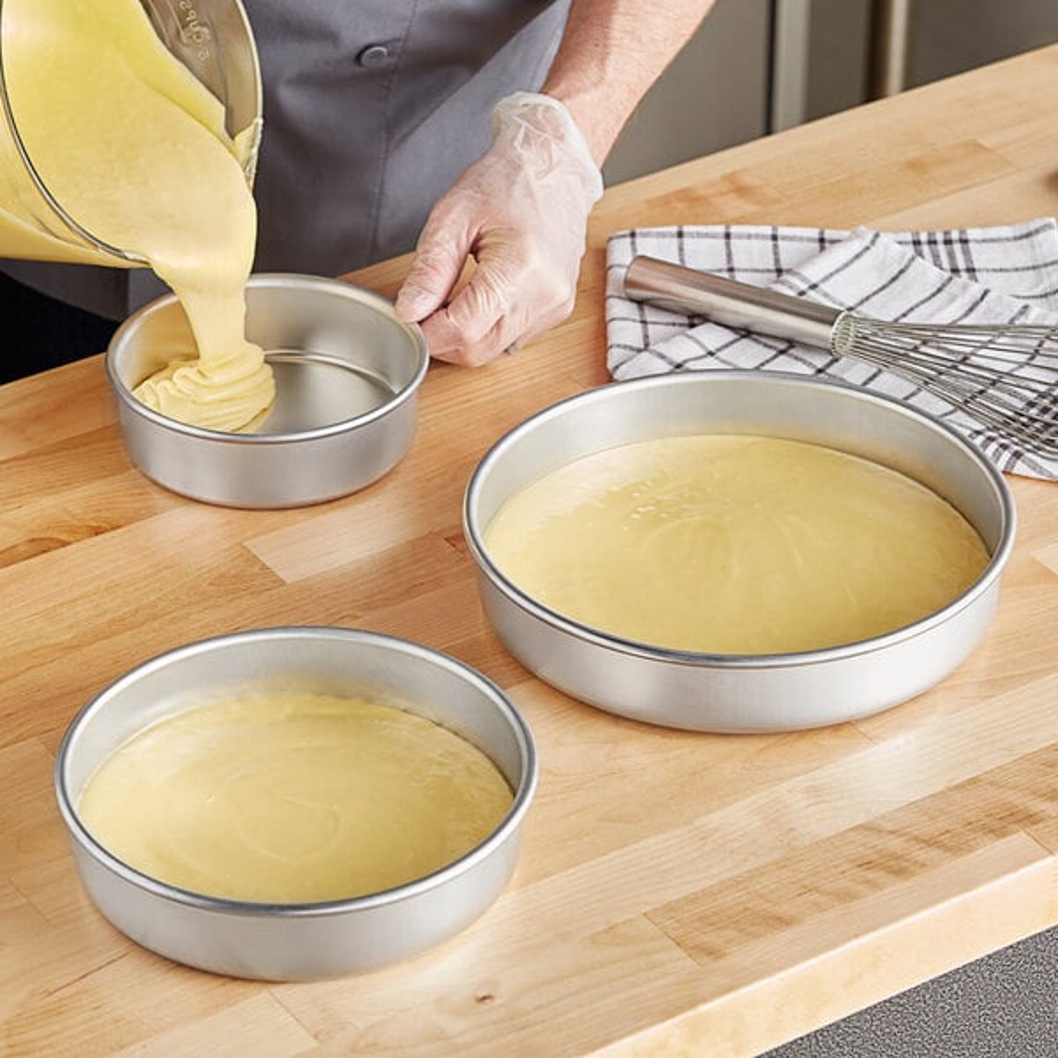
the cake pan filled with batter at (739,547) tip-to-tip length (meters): 0.25
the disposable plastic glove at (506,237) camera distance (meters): 1.62
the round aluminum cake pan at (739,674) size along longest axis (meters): 0.24
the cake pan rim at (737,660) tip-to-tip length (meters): 0.24
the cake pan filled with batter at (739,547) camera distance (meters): 1.41
